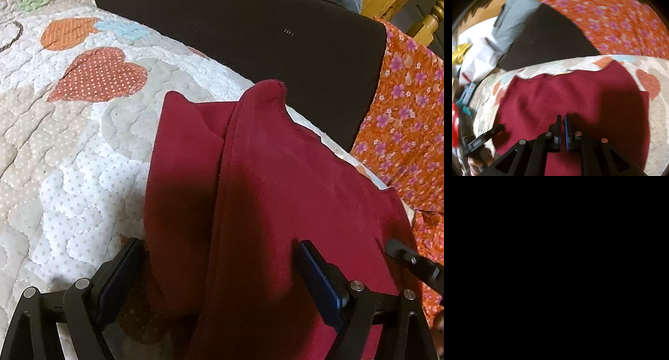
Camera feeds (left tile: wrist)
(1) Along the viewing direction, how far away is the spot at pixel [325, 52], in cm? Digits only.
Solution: 27.1
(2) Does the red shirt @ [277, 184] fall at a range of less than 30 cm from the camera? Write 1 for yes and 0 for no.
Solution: 1
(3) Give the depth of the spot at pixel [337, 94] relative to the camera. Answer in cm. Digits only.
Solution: 31.7
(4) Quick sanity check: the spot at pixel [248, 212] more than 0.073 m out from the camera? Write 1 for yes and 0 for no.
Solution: 1
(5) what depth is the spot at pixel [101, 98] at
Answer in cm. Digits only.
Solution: 15.5
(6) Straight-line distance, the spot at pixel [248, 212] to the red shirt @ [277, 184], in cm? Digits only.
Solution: 3.3
